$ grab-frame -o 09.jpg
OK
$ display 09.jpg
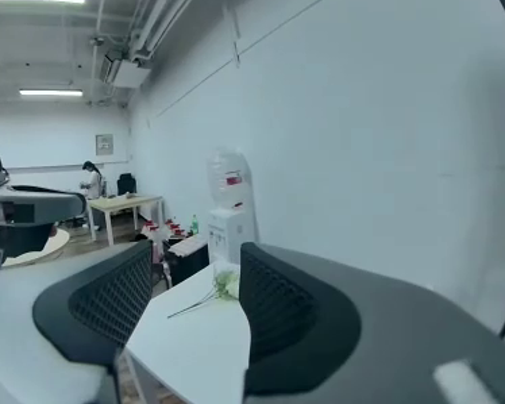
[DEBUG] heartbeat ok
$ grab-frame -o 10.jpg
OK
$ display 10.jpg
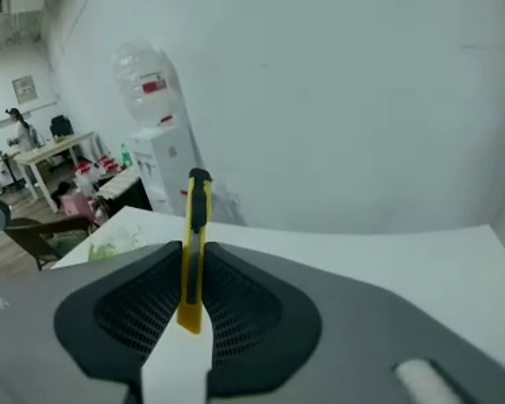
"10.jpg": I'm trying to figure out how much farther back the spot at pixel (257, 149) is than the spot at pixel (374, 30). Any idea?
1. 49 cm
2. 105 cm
1.
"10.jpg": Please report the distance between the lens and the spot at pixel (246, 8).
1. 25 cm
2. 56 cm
2.
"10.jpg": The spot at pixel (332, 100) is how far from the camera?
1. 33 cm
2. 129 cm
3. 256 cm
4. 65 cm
4.
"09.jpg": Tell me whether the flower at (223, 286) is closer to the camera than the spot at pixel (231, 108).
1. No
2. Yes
2.
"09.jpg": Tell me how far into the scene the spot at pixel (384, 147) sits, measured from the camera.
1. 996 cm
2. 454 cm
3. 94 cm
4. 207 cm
3.
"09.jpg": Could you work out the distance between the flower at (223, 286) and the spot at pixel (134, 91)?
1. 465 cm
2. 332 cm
1.
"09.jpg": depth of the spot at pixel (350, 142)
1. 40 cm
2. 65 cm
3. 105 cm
3.
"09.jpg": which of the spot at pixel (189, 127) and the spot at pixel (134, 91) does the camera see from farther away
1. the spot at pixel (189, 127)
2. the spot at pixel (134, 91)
2.
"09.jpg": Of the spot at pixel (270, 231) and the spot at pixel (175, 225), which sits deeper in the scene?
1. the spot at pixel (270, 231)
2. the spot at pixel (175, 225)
2.
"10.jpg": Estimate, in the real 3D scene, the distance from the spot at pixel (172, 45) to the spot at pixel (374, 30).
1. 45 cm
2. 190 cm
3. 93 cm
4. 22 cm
3.
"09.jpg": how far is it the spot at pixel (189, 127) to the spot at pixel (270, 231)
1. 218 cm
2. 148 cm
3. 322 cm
2.
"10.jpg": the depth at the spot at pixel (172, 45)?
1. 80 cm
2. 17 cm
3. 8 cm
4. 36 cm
1.
